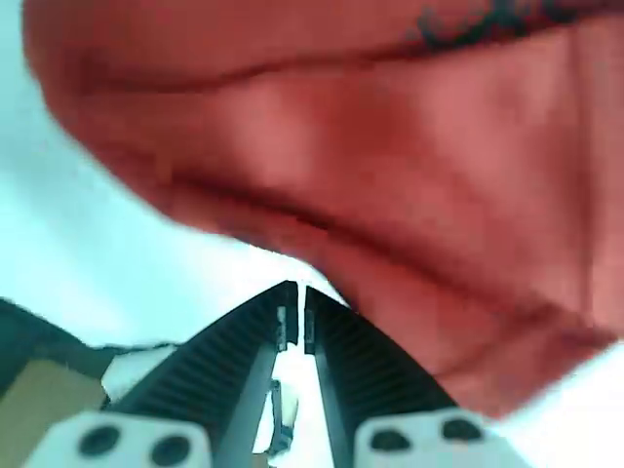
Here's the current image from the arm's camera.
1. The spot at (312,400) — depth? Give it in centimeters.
25.4 cm
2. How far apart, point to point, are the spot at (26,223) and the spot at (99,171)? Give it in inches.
2.2 in
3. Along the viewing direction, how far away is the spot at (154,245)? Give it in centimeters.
19.3 cm
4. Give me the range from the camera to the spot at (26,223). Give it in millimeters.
198 mm
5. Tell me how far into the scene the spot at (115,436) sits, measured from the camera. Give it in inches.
2.8 in
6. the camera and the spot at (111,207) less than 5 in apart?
No
